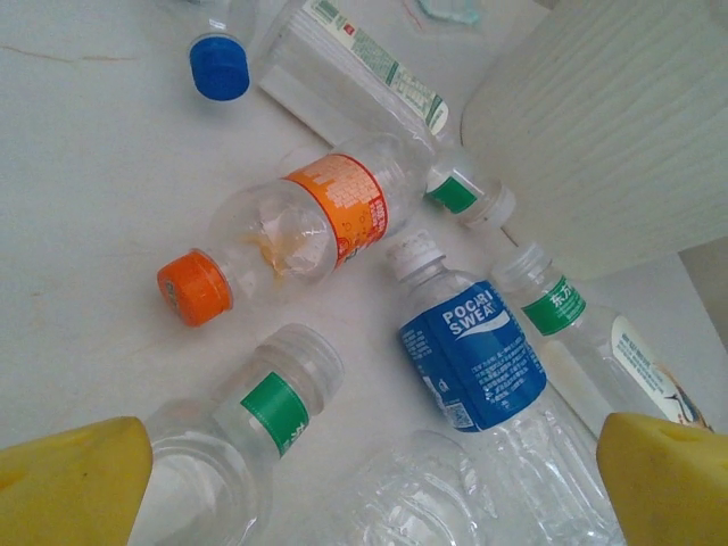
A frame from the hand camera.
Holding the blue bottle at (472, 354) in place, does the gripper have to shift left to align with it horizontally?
no
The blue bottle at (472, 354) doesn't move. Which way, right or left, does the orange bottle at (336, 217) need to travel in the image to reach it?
right
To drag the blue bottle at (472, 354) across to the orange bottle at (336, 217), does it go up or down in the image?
up
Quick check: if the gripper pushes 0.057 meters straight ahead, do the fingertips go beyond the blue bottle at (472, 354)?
no
